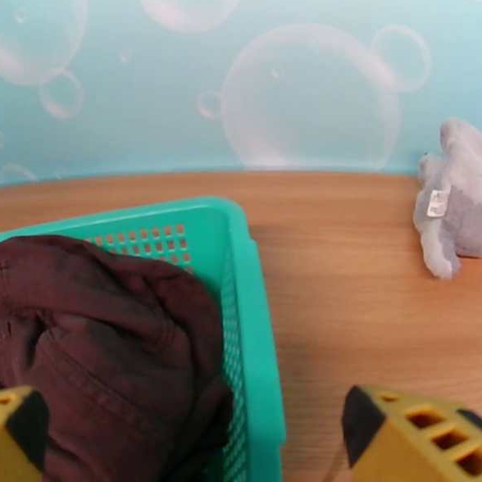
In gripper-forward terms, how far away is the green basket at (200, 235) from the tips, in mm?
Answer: 197
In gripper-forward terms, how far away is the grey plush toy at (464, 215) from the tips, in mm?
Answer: 173
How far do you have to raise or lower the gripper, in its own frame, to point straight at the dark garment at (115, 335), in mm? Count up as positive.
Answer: -63
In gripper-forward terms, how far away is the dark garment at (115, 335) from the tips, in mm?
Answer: 101
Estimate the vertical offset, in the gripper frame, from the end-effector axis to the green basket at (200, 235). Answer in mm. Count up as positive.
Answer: -41
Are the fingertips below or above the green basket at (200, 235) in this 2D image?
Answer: Below
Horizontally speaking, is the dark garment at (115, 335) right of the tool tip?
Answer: No
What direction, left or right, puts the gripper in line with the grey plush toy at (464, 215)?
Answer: right
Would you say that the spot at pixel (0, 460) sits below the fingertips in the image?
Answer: Yes
